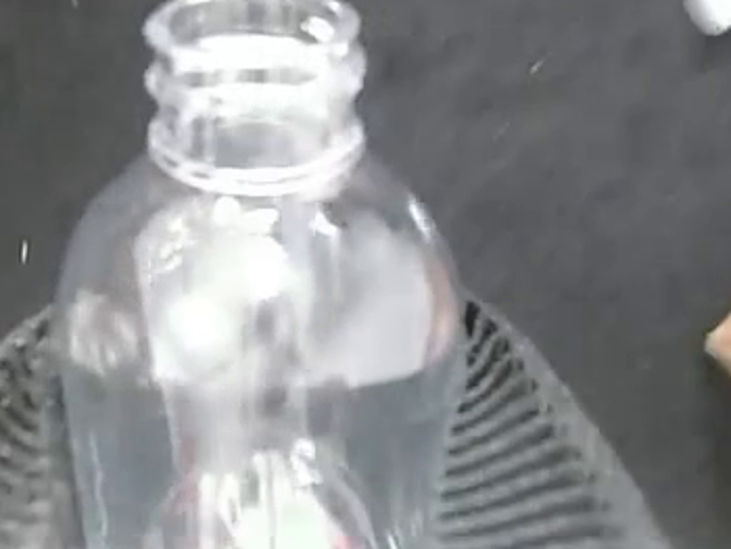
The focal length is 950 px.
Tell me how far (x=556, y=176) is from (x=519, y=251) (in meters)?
0.02

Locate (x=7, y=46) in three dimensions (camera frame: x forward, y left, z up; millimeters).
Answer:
(192, 76, 48)

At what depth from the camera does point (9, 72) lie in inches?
7.58

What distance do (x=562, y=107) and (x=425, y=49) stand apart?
0.108 ft

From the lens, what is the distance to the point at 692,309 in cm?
21.7

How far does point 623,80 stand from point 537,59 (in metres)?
0.02

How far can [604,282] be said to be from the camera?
0.703ft

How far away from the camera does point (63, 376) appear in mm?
109

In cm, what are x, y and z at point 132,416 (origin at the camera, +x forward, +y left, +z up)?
(10.4, 2.6, -1.6)

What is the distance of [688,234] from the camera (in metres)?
0.22

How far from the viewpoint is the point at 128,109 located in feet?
0.65

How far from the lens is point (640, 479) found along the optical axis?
0.710ft

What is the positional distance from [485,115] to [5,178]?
104 millimetres

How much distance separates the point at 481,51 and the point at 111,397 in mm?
130

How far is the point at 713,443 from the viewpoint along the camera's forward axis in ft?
0.72

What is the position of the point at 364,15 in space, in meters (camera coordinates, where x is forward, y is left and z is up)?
(0.202, 0.000, 0.056)

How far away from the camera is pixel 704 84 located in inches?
8.44

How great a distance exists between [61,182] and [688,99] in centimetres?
13.7
